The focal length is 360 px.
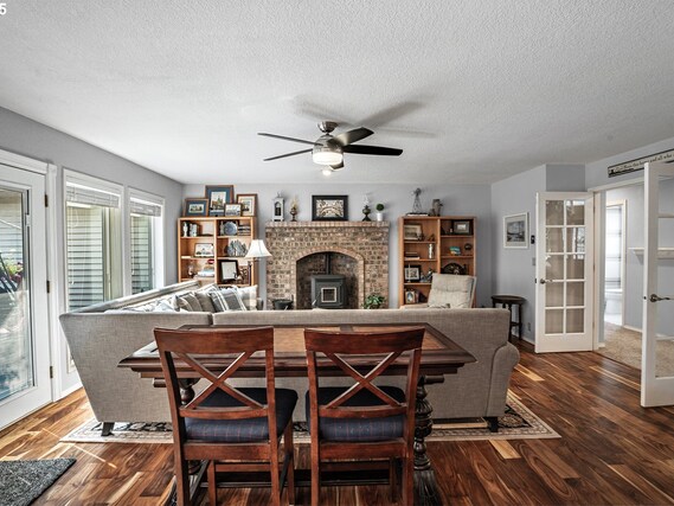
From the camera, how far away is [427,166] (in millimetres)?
4734

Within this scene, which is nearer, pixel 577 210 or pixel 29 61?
pixel 29 61

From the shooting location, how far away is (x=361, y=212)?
608 centimetres

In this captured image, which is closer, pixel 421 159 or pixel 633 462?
pixel 633 462

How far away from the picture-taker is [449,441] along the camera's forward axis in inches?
95.3

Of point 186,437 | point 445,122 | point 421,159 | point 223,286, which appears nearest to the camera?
point 186,437

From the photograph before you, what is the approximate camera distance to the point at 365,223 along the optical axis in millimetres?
5887

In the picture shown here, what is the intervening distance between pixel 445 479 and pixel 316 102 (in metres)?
2.50

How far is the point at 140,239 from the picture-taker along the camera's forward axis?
15.5 feet

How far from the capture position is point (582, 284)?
4.52 m

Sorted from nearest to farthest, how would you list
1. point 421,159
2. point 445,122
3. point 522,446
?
1. point 522,446
2. point 445,122
3. point 421,159

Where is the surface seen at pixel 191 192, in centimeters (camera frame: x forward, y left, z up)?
(594, 241, 100)

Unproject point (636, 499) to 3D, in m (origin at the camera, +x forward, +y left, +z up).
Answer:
(1.86, -1.51, -1.25)

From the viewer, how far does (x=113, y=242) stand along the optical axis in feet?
13.2

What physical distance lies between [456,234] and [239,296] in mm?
3599

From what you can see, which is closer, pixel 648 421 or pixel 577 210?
pixel 648 421

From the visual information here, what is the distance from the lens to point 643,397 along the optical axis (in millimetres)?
2902

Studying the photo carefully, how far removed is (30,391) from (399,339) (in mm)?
3139

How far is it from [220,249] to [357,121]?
372 centimetres

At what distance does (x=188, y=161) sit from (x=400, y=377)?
138 inches

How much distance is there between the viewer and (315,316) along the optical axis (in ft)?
7.92

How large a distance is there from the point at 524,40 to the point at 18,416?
4.16 meters

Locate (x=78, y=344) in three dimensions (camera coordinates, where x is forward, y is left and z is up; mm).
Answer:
(2426, 1748, -616)
